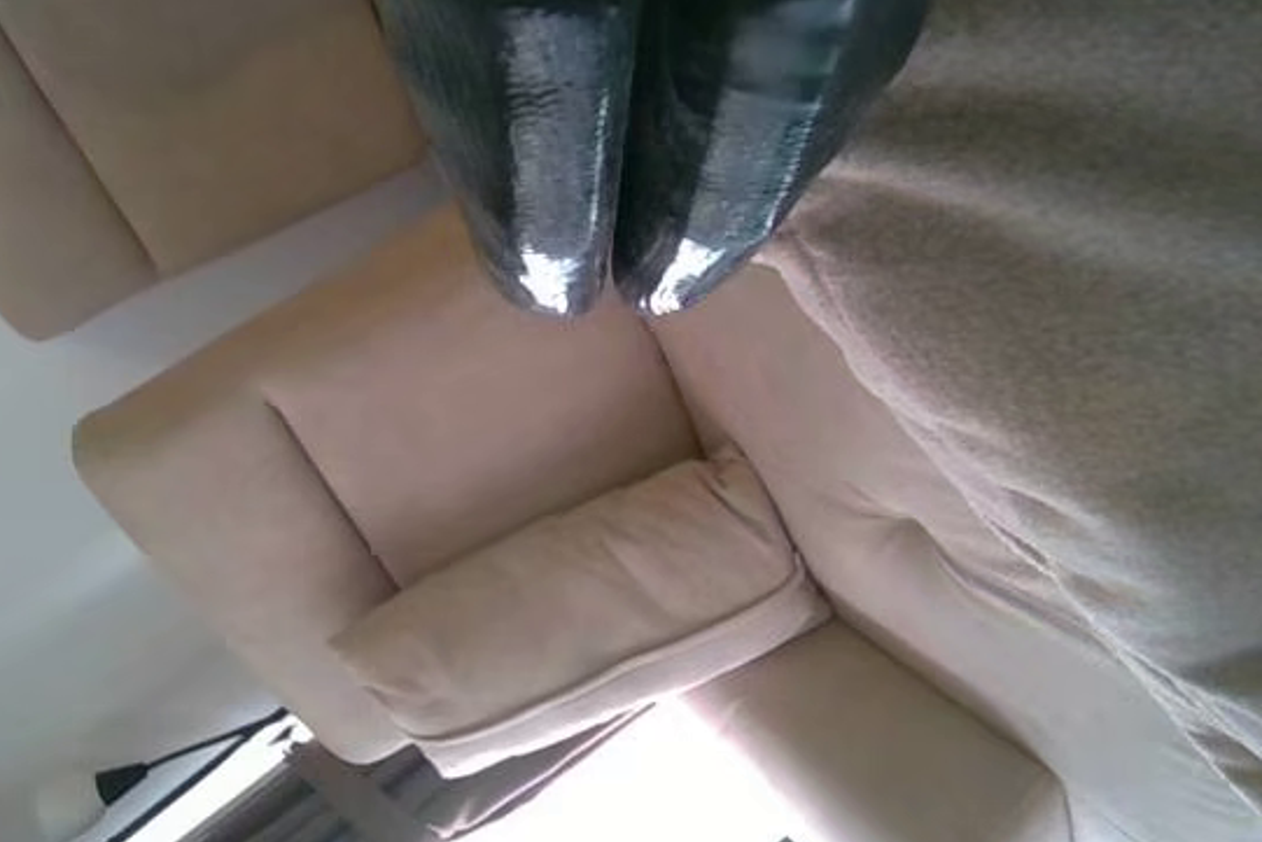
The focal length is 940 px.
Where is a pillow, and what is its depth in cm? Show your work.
Pixel: (626, 600)
Edge pixels: (378, 699), (785, 534)
Span in pixels = sqrt((785 - 378)^2 + (699 - 534)^2) = 439 px
Actual span ≈ 45.5 cm
Depth = focal length * actual span / span in pixels = 940 * 45.5 / 439 = 97.4 cm
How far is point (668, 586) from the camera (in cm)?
94.2
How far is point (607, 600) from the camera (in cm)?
94.7
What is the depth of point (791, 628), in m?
0.984
